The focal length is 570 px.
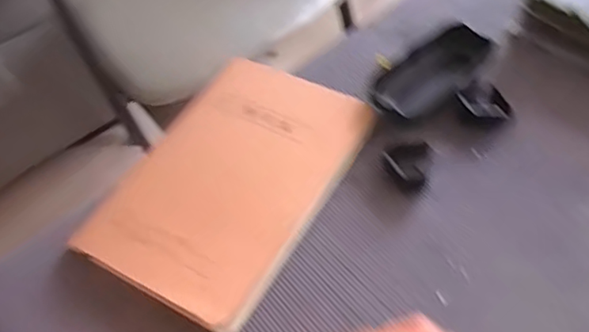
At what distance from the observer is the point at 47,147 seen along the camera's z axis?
131.2cm

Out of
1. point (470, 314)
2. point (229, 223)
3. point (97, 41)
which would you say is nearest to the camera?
point (470, 314)

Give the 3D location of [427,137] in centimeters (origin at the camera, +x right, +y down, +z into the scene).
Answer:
(9.9, -2.1, 42.1)

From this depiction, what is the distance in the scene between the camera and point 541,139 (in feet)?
1.359

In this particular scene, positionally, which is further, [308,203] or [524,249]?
[308,203]

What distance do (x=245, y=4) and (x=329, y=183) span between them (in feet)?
2.797

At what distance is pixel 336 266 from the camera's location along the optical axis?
1.247 feet

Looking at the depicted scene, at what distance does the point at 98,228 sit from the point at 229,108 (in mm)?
130

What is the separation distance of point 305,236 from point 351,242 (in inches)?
1.25

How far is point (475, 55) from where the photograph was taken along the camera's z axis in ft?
1.479

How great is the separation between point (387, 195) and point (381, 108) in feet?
0.238

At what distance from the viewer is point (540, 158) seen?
1.333ft

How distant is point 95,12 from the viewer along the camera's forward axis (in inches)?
44.77

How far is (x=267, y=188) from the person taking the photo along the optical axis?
16.30 inches

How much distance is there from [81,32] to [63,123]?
225mm

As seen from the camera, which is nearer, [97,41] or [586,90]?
[586,90]

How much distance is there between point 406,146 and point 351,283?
0.110 metres

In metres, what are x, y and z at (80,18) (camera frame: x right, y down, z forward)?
(-0.405, -0.280, 1.103)

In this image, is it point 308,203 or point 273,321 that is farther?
point 308,203

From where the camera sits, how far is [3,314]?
42.0 cm

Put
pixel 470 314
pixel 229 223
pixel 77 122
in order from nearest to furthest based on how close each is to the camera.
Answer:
pixel 470 314 → pixel 229 223 → pixel 77 122

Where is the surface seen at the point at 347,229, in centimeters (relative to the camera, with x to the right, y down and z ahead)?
(3.6, 4.3, 39.5)

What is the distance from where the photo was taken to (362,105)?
1.455 ft
